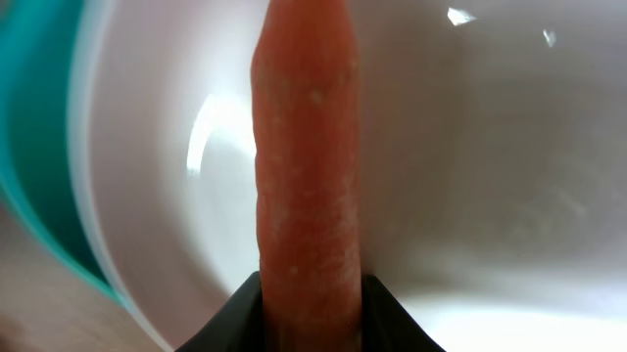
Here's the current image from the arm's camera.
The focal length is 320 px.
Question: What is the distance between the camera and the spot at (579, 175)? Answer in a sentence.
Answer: The z-distance from the camera to the spot at (579, 175) is 76 mm.

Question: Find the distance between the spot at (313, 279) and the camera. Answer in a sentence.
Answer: The range from the camera to the spot at (313, 279) is 72 mm.

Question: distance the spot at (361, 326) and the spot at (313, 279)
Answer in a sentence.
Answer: From the spot at (361, 326) to the spot at (313, 279) it is 21 mm.

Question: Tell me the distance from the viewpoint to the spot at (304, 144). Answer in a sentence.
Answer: The photo places the spot at (304, 144) at a depth of 66 mm.

